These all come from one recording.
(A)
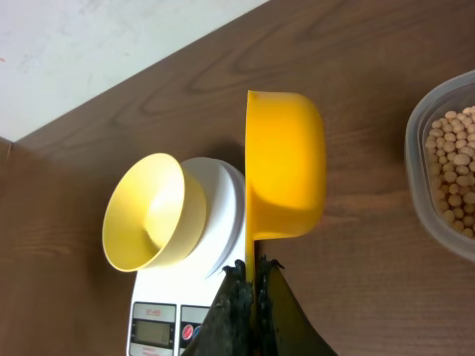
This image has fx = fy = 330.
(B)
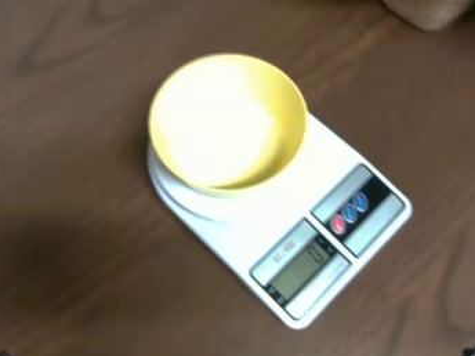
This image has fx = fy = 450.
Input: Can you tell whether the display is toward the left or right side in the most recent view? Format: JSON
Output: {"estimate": "right"}
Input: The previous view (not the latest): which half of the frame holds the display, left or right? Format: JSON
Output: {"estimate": "left"}
